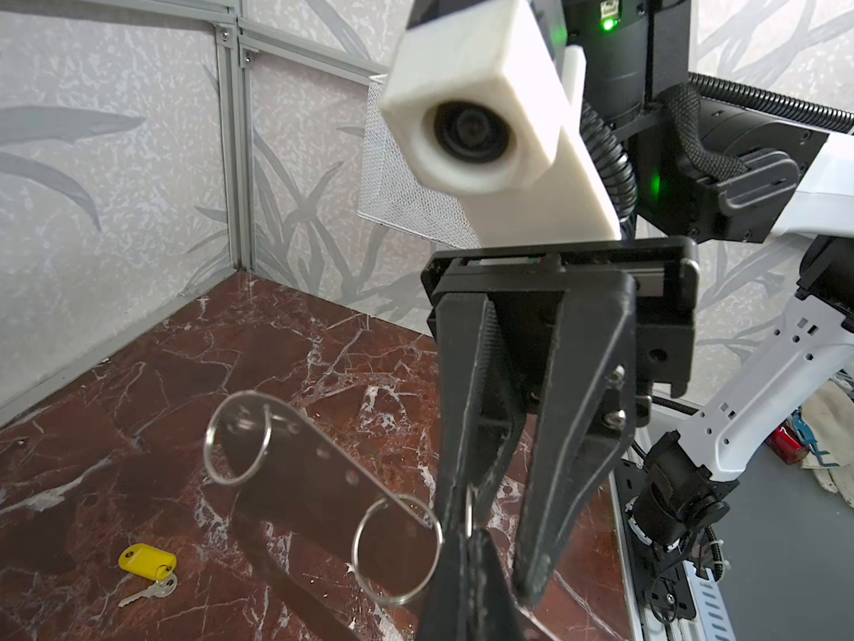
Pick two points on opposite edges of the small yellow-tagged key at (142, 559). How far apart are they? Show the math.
Physical size ≈ 5.0 cm
Edges: (122, 552), (172, 571)
Size in pixels = √((172 − 122)² + (571 − 552)²) = 53 px
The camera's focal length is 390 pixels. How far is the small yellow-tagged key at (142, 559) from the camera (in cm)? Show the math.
Distance = focal length × physical size / size in pixels = 390 × 5.0 / 53 = 36.8 cm
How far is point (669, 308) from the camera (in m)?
0.133
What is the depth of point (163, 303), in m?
0.630
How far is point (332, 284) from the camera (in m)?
0.800
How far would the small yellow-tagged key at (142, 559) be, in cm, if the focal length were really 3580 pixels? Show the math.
Distance = focal length × physical size / size in pixels = 3580 × 5.0 / 53 = 337.7 cm
